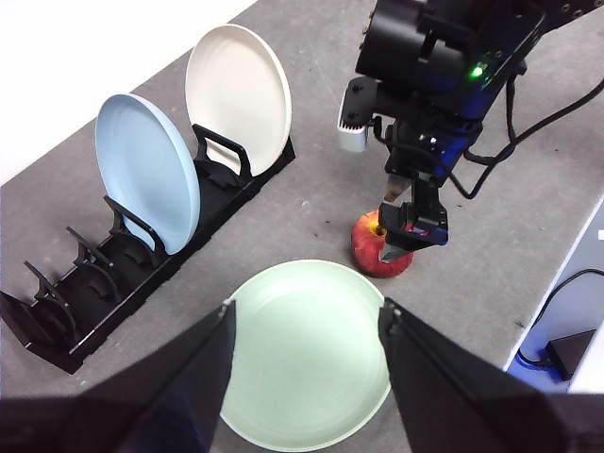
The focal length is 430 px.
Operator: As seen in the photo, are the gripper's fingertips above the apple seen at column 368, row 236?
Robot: No.
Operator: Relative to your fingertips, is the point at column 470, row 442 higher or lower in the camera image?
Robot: The point at column 470, row 442 is lower in the camera image.
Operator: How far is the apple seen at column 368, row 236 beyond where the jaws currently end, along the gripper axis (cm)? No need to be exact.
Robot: About 31 cm.
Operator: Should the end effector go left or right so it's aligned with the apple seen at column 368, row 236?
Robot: It's right for the apple seen at column 368, row 236.
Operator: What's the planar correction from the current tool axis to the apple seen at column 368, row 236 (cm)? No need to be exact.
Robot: Move the gripper 6 cm right and 10 cm down.
